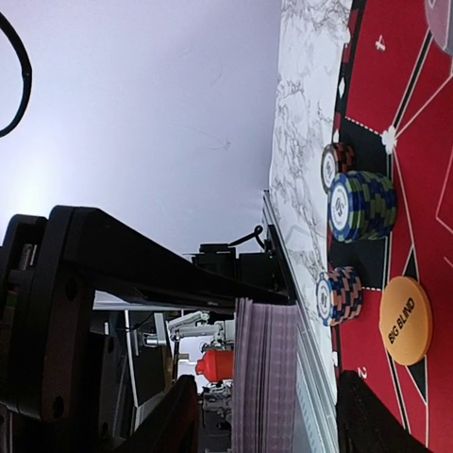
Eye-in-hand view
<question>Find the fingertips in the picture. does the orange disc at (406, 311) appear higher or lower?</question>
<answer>Higher.</answer>
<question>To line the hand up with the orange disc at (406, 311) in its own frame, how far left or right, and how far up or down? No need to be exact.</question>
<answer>Right by 72 mm / down by 20 mm.</answer>
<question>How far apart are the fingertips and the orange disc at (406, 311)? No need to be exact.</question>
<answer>94 mm.</answer>
